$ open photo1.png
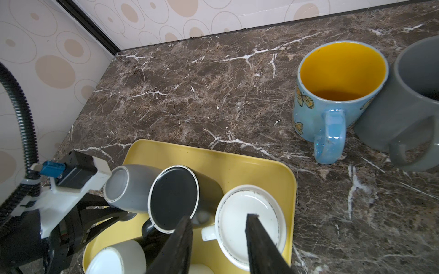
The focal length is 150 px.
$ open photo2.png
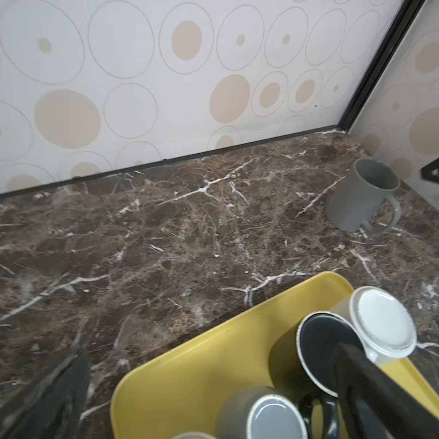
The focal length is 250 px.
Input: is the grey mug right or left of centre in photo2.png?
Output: right
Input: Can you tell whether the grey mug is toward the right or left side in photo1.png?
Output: left
